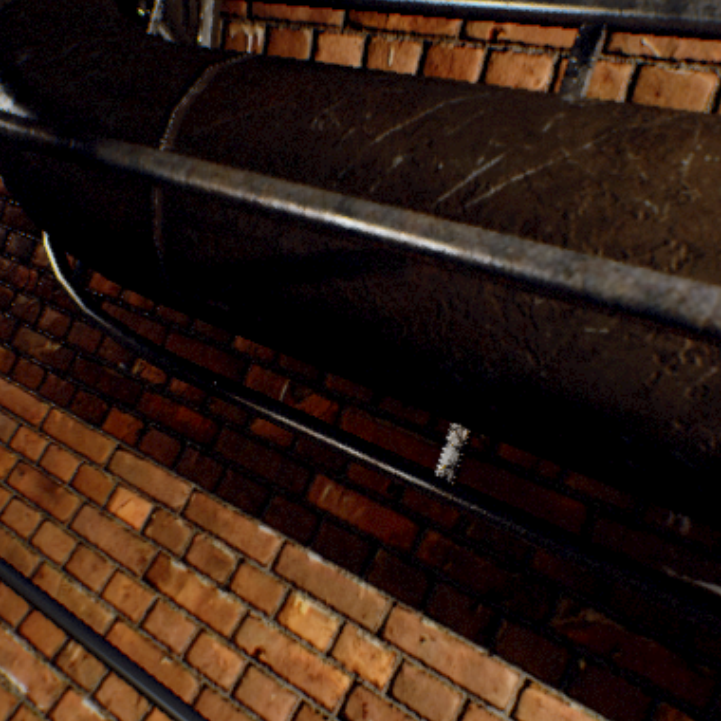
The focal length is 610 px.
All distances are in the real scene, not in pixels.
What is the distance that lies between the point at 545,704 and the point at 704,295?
3.20 feet

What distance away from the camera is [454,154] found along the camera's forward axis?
74 centimetres

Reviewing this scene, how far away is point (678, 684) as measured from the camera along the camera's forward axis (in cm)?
105

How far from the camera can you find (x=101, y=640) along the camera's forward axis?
56.2 inches

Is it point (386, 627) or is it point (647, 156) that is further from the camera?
point (386, 627)

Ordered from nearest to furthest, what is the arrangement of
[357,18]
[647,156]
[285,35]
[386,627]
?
[647,156]
[386,627]
[357,18]
[285,35]

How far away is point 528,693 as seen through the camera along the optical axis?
1.13 m

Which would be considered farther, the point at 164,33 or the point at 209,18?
the point at 209,18

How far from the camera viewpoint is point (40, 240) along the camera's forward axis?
2149 millimetres

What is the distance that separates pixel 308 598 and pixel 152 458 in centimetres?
62

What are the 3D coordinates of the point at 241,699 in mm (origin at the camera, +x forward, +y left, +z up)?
(1302, 267, -769)

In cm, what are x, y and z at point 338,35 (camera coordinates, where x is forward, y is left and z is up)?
(157, 5, 78)

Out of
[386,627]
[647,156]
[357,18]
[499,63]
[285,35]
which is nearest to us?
[647,156]

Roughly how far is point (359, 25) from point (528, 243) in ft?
3.99

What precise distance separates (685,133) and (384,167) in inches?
13.1

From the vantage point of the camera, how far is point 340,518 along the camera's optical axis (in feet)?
4.64

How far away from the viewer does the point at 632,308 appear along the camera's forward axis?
1.60ft

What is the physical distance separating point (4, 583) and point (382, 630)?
43.0 inches

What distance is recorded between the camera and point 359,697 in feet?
4.04

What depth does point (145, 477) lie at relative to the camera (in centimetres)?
167

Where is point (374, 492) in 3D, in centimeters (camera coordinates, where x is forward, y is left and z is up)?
(140, -3, -32)

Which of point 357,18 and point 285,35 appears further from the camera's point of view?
point 285,35

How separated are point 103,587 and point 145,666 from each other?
256 mm
